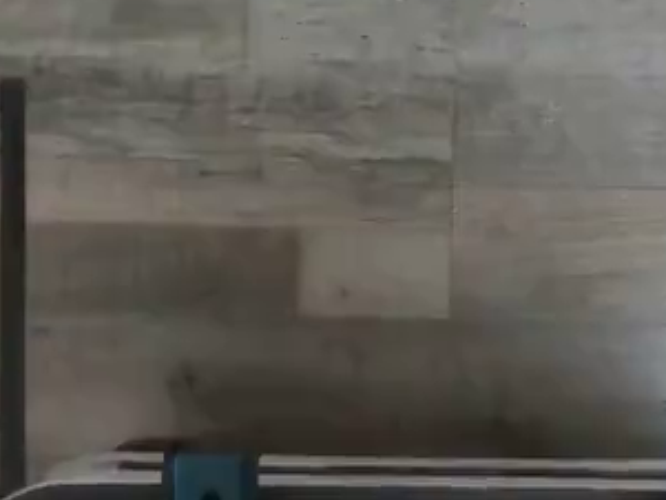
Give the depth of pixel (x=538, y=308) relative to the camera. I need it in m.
0.944 meters

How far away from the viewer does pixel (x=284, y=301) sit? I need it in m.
0.954 meters

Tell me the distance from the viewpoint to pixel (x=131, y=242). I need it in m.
0.960 meters

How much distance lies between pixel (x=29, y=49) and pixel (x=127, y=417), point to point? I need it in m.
0.273 meters

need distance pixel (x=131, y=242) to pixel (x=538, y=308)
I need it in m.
0.295 meters

